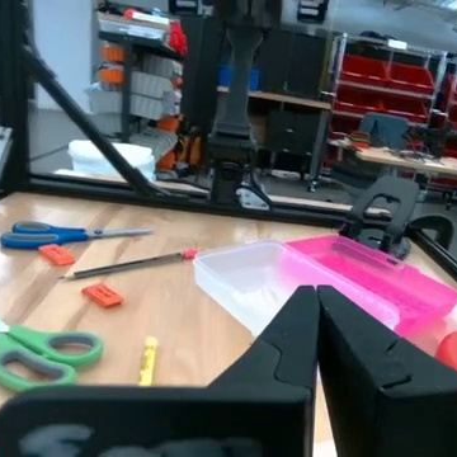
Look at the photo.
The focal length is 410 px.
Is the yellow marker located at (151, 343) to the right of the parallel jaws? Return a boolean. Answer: False
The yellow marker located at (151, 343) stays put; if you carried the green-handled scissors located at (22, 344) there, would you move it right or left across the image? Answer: Right
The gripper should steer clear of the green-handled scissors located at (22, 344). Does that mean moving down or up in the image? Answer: Up
